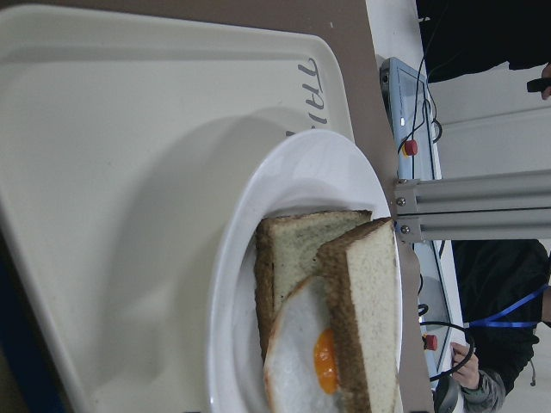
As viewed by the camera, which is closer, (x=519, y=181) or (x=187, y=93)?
(x=187, y=93)

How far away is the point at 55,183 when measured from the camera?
0.470ft

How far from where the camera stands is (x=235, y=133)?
0.228 meters

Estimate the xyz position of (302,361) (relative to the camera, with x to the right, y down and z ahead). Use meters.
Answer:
(0.014, 0.082, 0.215)

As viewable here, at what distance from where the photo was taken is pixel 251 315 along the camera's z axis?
0.229 metres

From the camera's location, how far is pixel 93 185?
0.155m

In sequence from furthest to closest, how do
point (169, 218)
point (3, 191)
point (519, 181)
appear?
point (519, 181) → point (169, 218) → point (3, 191)

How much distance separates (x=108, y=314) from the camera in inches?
6.17

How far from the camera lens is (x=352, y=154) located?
27.3 centimetres

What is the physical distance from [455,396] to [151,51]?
101.7 cm

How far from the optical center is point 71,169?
0.486 feet

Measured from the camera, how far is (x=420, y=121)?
84.0 centimetres

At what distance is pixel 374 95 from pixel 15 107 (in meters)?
0.354

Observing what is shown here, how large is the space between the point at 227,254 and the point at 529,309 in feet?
5.108

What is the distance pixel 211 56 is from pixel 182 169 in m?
0.067

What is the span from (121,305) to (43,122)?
0.075 m

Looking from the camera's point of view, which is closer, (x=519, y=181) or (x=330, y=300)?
(x=330, y=300)

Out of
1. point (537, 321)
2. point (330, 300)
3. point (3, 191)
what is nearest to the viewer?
point (3, 191)

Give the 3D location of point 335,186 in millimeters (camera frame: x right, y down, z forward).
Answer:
(41, -16, 276)

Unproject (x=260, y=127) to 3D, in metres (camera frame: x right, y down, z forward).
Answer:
(-0.010, -0.050, 0.248)

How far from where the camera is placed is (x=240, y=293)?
0.223 metres

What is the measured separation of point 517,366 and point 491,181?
1230mm

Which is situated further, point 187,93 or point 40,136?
point 187,93
